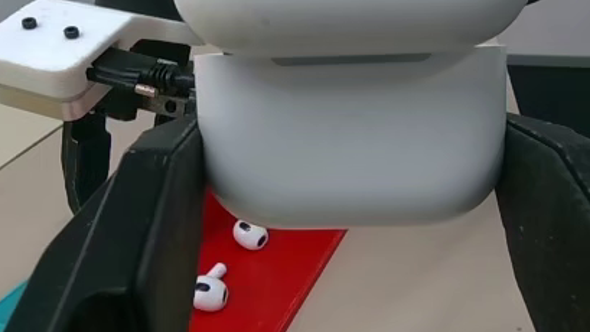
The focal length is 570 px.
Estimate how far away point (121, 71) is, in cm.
20.5
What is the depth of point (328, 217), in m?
0.089
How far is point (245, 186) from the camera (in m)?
0.090
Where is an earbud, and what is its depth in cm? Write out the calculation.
Pixel: (211, 295)
Edge pixels: (210, 272), (210, 311)
Size in the image = 311 - 272 = 39 px
Physical size: about 1.7 cm
Distance = focal length * physical size / size in the image = 570 * 1.7 / 39 = 24.8 cm
